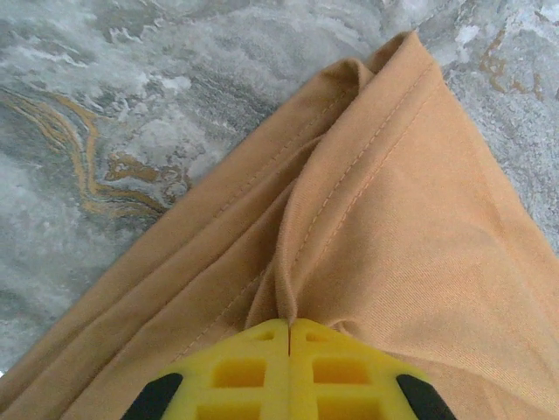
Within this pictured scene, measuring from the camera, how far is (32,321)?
0.091 metres

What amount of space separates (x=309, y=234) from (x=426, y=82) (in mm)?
68

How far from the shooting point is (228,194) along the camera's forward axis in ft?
0.336

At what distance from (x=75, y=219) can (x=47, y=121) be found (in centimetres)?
2.6

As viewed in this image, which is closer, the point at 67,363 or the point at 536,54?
the point at 67,363

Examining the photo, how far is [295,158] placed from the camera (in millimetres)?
106

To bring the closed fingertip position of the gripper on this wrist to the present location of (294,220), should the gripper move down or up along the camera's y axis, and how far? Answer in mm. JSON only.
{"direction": "up", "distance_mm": 32}

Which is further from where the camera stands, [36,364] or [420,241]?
[420,241]

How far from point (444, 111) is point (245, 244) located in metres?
0.086

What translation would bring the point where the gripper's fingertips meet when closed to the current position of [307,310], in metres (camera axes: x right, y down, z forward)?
(0.006, -0.004, 0.012)

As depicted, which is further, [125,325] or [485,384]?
[485,384]

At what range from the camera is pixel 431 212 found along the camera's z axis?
119 mm

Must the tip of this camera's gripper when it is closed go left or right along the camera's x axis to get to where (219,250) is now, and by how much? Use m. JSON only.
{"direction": "left", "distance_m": 0.020}

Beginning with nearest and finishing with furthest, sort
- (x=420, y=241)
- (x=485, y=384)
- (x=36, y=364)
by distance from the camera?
(x=36, y=364) < (x=420, y=241) < (x=485, y=384)

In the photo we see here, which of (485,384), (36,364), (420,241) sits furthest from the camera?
(485,384)

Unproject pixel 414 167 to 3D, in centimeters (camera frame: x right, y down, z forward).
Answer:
(4.5, -1.5, 11.8)

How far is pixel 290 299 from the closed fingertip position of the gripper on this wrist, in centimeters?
1.1

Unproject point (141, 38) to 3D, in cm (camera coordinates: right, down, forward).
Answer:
(-4.0, -4.7, 9.4)

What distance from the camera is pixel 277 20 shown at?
10.6 cm

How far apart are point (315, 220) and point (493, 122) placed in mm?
90

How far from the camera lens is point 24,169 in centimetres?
8.7

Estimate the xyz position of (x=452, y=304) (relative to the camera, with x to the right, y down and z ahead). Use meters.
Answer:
(0.060, 0.034, 0.122)

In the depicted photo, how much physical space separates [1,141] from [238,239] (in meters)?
0.065

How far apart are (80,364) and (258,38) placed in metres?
0.105

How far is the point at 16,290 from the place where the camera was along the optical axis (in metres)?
0.089

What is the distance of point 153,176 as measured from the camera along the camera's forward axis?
9.8cm

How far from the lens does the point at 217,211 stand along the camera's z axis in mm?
101
